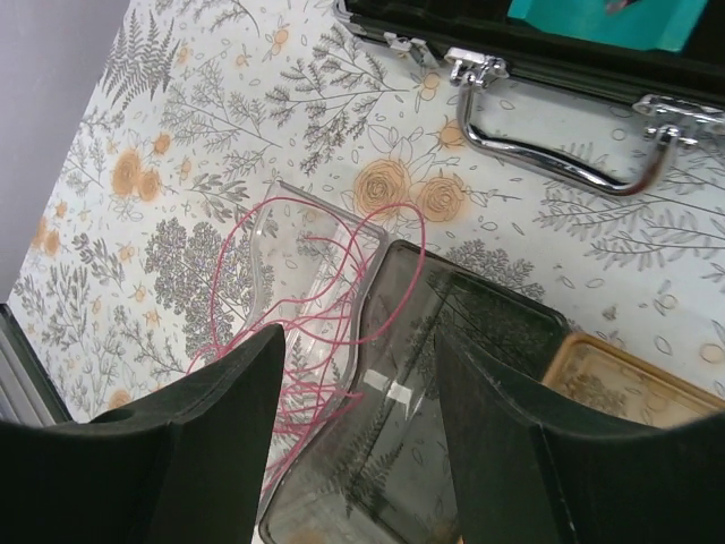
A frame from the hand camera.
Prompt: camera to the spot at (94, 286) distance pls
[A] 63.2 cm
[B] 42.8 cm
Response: B

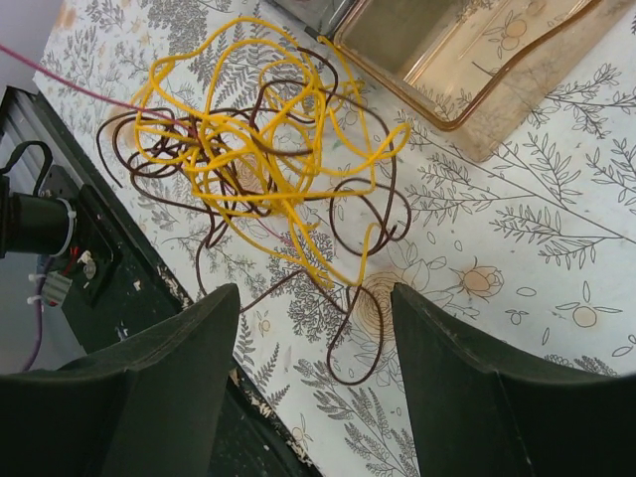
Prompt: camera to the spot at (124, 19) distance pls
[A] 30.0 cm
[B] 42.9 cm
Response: B

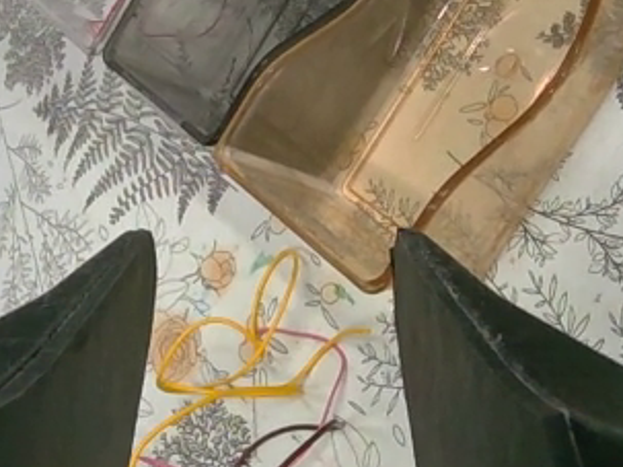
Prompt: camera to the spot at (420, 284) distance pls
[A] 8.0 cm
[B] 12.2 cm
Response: B

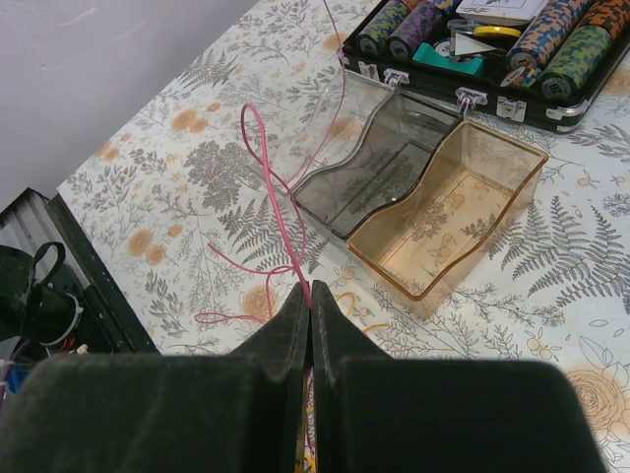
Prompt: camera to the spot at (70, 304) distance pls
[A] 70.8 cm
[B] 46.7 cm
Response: B

